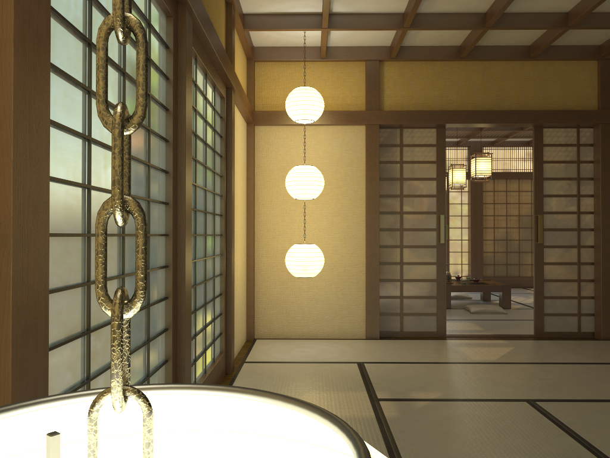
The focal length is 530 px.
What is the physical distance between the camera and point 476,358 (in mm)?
4607

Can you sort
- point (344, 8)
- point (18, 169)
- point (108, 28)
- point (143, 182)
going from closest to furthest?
1. point (108, 28)
2. point (18, 169)
3. point (143, 182)
4. point (344, 8)

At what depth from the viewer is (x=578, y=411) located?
3.20m

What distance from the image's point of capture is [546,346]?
5102 millimetres

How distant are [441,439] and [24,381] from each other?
87.8 inches

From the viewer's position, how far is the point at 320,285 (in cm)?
553

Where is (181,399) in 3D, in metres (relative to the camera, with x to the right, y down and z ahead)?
(-0.07, 0.09, 0.29)

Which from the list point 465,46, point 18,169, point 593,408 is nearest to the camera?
point 18,169

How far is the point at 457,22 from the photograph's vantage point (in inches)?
184

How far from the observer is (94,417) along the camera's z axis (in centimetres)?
19

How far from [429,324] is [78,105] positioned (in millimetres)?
4738

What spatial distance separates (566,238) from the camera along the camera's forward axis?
5.63m

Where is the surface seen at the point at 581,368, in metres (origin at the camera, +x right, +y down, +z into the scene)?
(2.21, 1.12, 4.24)

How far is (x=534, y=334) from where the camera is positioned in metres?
5.62

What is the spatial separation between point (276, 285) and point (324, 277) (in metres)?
0.52

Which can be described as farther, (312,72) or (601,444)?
(312,72)

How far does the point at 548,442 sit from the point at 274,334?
3.21 m

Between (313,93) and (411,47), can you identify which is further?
(411,47)

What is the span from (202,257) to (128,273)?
137 centimetres

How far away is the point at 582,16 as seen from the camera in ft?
14.6

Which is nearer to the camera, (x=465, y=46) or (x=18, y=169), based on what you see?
(x=18, y=169)

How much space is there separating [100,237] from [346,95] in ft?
18.2

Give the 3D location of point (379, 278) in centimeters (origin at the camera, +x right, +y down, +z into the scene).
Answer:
(80, 53, 565)
